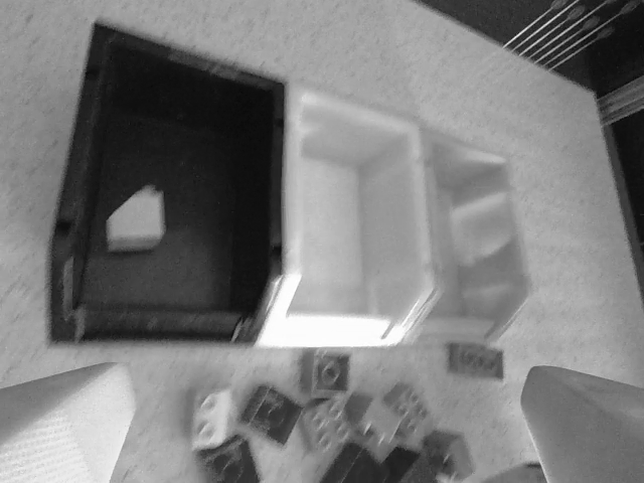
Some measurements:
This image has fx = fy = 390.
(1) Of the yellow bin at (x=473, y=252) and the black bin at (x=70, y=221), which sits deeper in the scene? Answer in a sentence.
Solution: The yellow bin is the farther one.
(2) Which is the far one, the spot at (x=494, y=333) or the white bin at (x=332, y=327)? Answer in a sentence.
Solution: It would be the spot at (x=494, y=333).
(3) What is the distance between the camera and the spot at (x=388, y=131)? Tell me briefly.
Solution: Approximately 32.0 cm.
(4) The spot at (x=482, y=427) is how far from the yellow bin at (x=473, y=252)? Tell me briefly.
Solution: Approximately 17.4 cm.
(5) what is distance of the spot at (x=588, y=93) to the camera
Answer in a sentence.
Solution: The depth is 68.3 cm.
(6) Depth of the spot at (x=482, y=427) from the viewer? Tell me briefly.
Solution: 38.4 cm or so.
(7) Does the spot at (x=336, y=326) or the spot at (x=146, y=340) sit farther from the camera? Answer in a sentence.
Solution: The spot at (x=336, y=326) lies farther out.
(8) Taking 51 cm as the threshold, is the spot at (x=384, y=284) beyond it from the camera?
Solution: no
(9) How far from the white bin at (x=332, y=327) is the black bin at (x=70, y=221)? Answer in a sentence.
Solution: My estimate is 17.9 cm.
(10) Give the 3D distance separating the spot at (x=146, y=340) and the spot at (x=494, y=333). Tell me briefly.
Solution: Somewhere around 30.0 cm.
